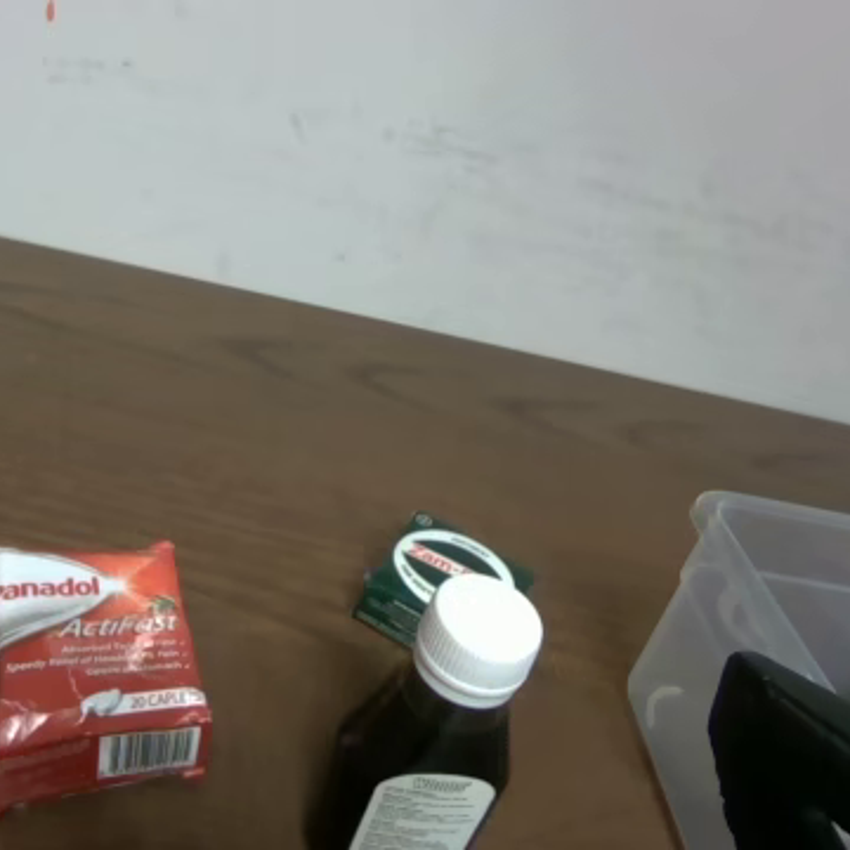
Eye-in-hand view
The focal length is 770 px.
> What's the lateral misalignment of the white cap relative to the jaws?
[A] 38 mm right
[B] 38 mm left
A
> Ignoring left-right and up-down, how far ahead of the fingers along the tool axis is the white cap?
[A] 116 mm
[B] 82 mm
B
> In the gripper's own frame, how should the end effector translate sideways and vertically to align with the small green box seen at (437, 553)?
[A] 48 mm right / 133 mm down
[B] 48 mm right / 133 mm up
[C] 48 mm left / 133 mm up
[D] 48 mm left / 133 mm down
A
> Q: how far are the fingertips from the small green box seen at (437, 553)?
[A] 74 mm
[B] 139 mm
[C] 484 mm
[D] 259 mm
D
